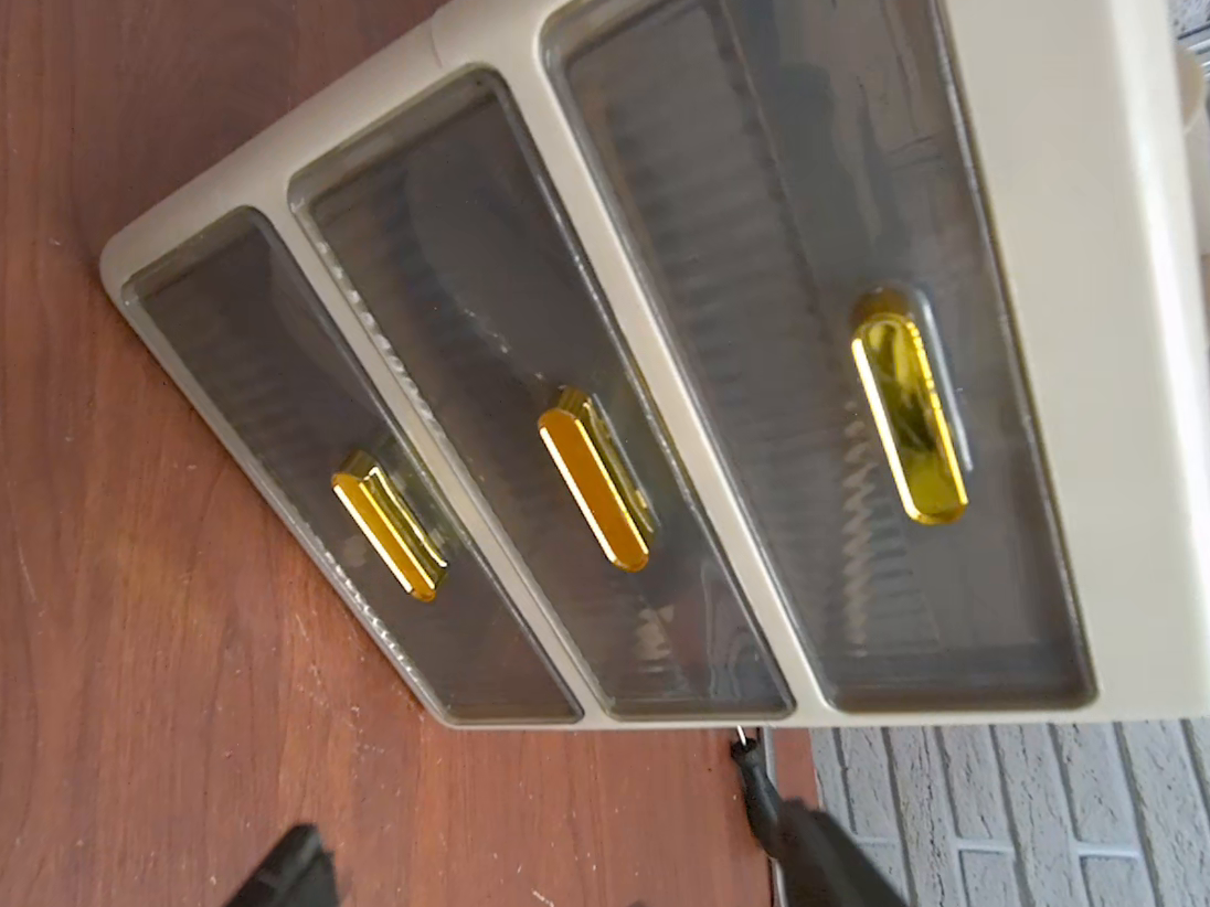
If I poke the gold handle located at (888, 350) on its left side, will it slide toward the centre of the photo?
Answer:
no
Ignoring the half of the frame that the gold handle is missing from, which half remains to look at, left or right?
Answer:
right
